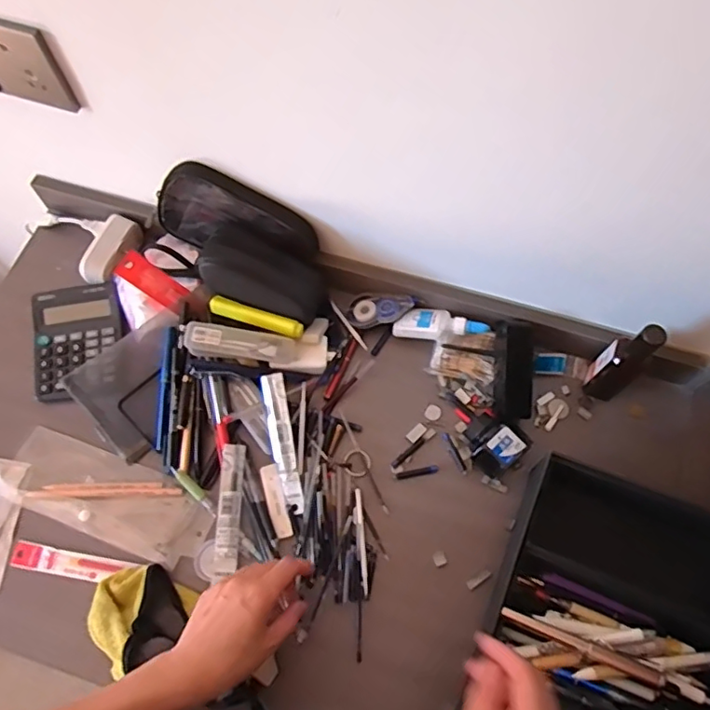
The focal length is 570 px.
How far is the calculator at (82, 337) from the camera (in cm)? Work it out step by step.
Opposite edges: (67, 287), (67, 401)
Actual size across the view ~ 13.4 cm
Apparent size = 401 - 287 = 114 px
Depth = focal length * actual size / apparent size = 570 * 13.4 / 114 = 67.0 cm
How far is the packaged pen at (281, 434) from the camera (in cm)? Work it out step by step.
Opposite edges: (270, 373), (295, 515)
Actual size across the view ~ 15.6 cm
Apparent size = sqrt((295 - 270)**2 + (515 - 373)**2) = 144 px
Depth = focal length * actual size / apparent size = 570 * 15.6 / 144 = 61.8 cm
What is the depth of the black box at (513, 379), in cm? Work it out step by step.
Opposite edges: (514, 321), (512, 424)
Actual size across the view ~ 11.5 cm
Apparent size = sqrt((514 - 512)**2 + (424 - 321)**2) = 103 px
Depth = focal length * actual size / apparent size = 570 * 11.5 / 103 = 63.6 cm
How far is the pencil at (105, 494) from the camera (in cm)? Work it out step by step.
Opposite edges: (24, 495), (182, 492)
Actual size across the view ~ 16.7 cm
Apparent size = sqrt((182 - 24)**2 + (495 - 492)**2) = 158 px
Depth = focal length * actual size / apparent size = 570 * 16.7 / 158 = 60.2 cm
